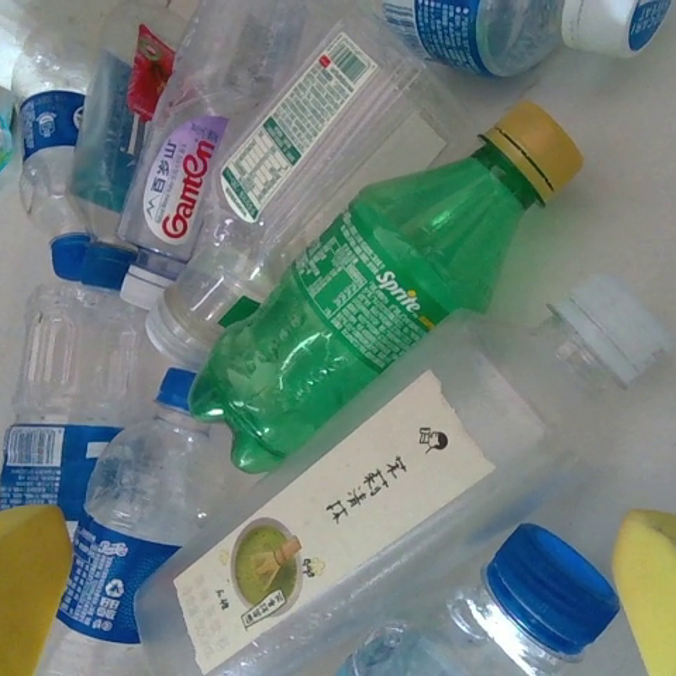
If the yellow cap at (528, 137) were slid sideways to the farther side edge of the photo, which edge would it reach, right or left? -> Left.
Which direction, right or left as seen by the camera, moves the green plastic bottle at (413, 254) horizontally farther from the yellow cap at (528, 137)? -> Left.
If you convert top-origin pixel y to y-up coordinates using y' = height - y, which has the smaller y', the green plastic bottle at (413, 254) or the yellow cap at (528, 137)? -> The green plastic bottle.
